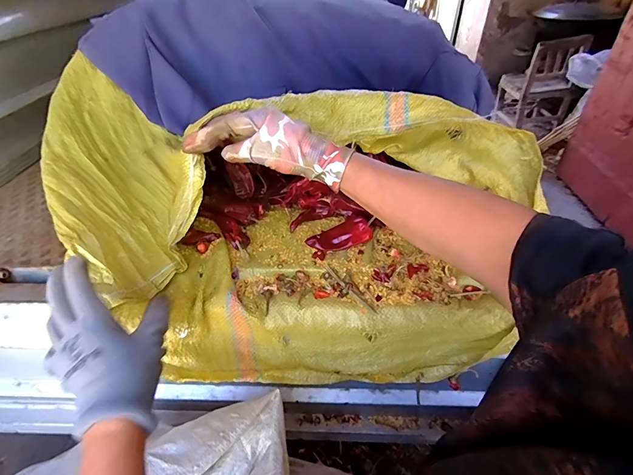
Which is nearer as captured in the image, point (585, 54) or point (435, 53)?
point (435, 53)

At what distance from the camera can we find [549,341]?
0.251 meters

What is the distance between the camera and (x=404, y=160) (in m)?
0.540

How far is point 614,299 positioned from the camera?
209 millimetres

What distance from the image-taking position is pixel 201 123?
379mm

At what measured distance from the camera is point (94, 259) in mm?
418

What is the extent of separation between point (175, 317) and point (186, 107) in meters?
0.340

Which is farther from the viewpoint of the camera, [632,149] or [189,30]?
[632,149]

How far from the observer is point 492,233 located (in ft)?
1.014

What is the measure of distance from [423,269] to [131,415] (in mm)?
360

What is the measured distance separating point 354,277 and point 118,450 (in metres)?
0.303

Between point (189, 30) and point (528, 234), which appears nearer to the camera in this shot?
point (528, 234)

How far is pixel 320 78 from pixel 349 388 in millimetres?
514

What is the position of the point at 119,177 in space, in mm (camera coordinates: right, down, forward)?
(-304, -93, 542)

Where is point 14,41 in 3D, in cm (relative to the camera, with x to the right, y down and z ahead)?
(-59.2, -38.6, 68.8)

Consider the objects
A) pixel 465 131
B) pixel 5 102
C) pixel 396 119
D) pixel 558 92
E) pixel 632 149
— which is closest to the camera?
pixel 396 119

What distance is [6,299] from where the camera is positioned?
453 mm

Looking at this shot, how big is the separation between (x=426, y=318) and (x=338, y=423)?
28.7 cm

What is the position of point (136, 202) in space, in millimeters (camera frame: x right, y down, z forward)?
(-270, -52, 526)

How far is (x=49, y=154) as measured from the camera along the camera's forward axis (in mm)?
515

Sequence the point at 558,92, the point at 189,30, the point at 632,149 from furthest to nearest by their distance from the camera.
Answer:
1. the point at 558,92
2. the point at 632,149
3. the point at 189,30

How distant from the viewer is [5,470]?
0.903m

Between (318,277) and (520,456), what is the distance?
0.280 metres
